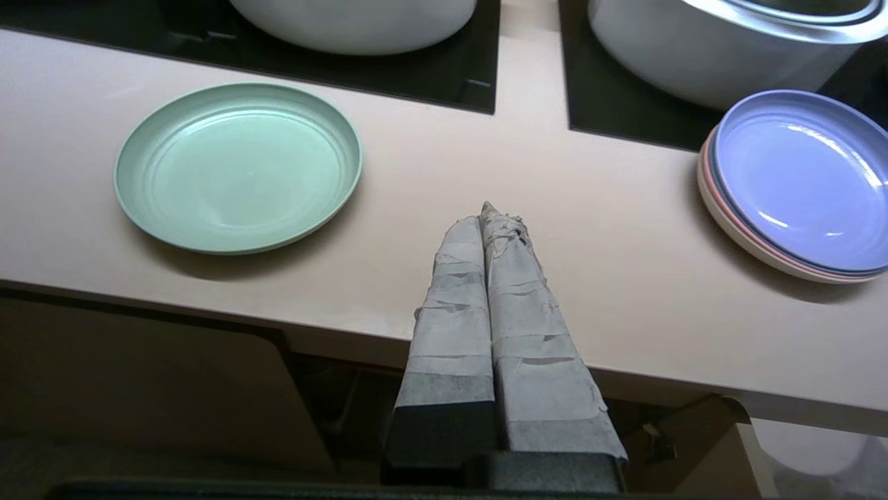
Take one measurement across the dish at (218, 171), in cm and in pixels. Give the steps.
Real span ≈ 19.2 cm
Edge pixels: (114, 184), (363, 154)
Span in the image = √((363 − 114)² + (184 − 154)²) = 251 px
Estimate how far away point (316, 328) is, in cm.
32.9
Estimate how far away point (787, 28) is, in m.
0.43
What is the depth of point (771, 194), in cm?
41.8
